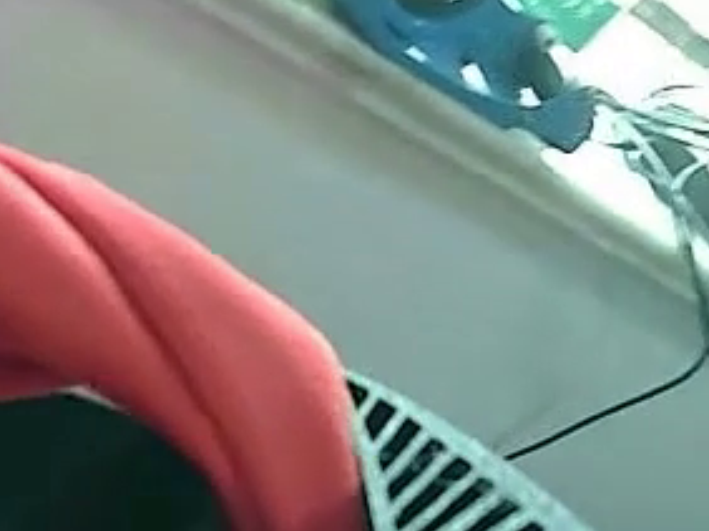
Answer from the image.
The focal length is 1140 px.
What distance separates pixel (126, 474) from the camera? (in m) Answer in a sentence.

Pixel (126, 474) lies at roughly 0.110 m from the camera.

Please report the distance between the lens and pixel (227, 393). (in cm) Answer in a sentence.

The distance between the lens and pixel (227, 393) is 11.1 cm.

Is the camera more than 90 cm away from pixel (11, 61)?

No.

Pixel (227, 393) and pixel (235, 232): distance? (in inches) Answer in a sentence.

The distance of pixel (227, 393) from pixel (235, 232) is about 19.6 in.

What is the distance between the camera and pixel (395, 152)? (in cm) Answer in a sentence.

Pixel (395, 152) is at a depth of 60.8 cm.

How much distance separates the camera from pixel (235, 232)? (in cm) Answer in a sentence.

The camera sees pixel (235, 232) at a depth of 60.7 cm.

